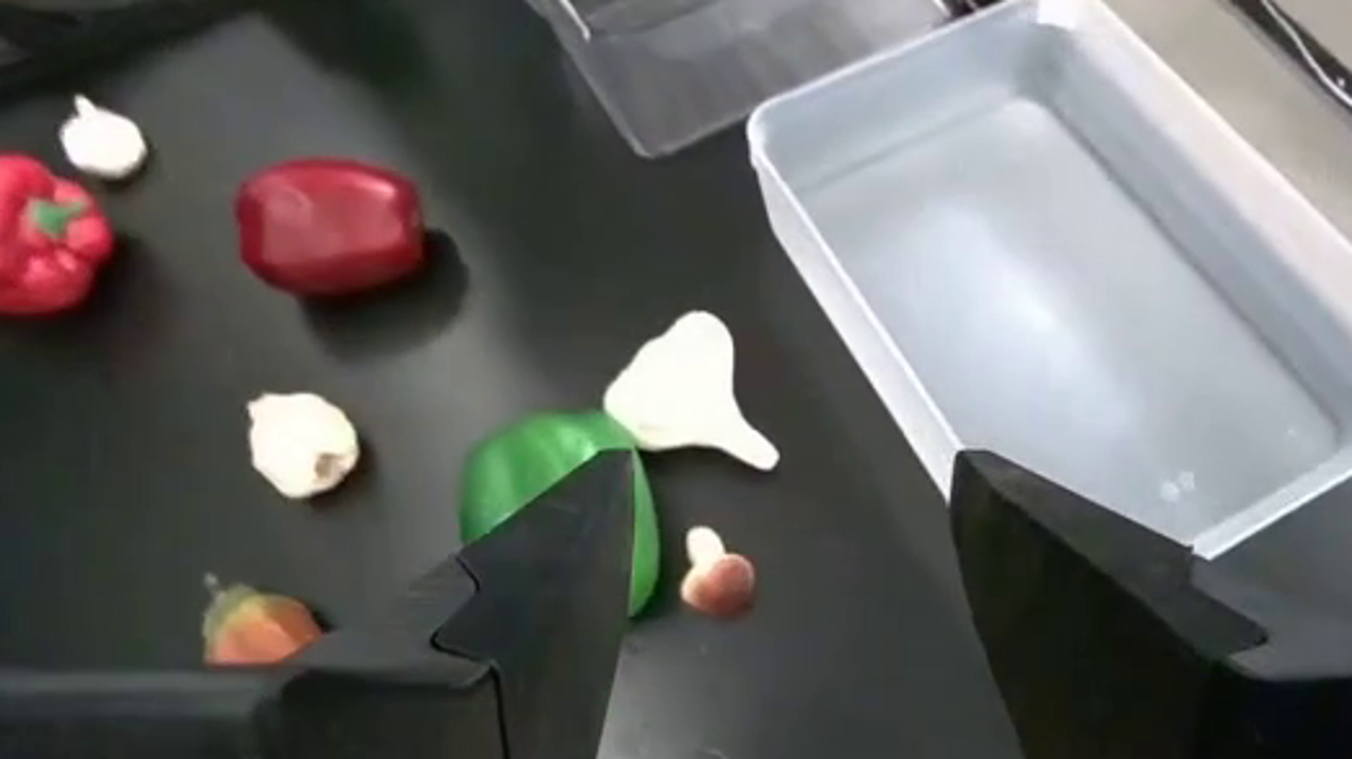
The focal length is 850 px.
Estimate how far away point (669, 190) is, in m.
0.449
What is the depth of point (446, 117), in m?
0.481
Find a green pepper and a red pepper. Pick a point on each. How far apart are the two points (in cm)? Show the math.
Green pepper: pixel (540, 449), depth ≈ 31.3 cm
Red pepper: pixel (9, 229), depth ≈ 40.1 cm
Gap across the image ≈ 29.2 cm
Depth gap = 40.1 − 31.3 = 8.8 cm
Distance = √(gap across the image² + depth gap²) = √(29.2² + 8.8²) = 30.5 cm
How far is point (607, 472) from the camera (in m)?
0.098
